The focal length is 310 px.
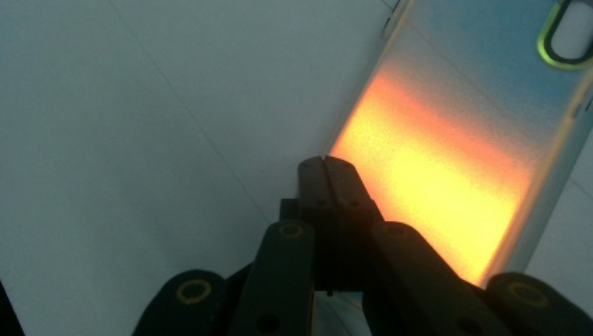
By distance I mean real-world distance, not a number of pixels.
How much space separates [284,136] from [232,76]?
0.036m

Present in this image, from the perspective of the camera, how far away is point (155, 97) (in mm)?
134

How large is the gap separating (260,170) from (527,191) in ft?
0.314

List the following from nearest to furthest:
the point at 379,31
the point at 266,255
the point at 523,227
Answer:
the point at 266,255 < the point at 523,227 < the point at 379,31

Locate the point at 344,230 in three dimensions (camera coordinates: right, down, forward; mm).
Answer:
(12, 16, 75)

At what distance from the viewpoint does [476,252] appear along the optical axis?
0.340 feet

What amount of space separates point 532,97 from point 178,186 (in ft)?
0.456

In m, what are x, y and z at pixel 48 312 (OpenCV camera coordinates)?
(-0.103, 0.060, 0.126)

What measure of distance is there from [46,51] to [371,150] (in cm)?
16.2

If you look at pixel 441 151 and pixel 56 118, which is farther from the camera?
pixel 56 118

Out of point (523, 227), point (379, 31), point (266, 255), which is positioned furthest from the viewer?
point (379, 31)

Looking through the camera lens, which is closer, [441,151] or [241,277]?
[241,277]

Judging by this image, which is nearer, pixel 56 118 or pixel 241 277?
pixel 241 277

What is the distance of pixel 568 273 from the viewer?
9.8cm

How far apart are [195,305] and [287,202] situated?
0.132ft

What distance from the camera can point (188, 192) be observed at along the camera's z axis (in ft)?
0.408

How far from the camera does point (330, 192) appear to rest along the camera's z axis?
3.21 inches

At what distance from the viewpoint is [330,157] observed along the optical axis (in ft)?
0.384

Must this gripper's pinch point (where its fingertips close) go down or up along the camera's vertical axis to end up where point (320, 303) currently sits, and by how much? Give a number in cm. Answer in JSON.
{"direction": "down", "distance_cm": 4.0}

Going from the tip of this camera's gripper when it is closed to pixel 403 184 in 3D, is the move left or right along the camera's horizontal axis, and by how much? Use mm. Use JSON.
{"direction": "right", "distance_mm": 30}

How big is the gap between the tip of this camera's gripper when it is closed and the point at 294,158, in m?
0.016

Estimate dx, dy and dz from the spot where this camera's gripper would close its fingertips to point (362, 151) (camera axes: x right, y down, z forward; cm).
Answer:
(1.6, -1.2, 0.3)

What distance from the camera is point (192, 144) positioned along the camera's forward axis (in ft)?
0.419

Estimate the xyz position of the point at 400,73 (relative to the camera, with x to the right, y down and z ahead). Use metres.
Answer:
(0.041, -0.037, 0.118)

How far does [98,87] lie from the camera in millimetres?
140

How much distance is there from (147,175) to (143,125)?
0.075 feet

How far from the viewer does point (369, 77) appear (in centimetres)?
12.0
